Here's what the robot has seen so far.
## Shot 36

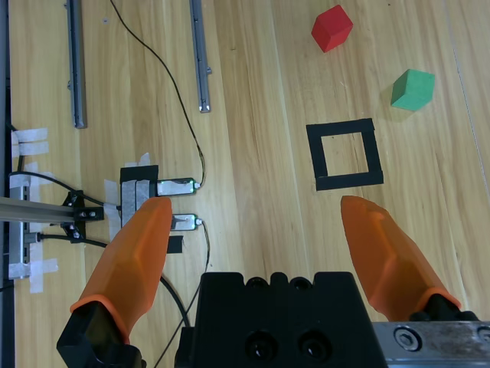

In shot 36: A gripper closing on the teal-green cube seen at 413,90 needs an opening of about 2 in.
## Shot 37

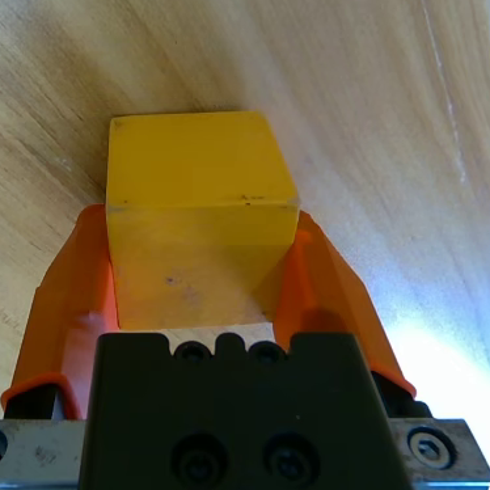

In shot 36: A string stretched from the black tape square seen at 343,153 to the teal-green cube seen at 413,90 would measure 5 in.
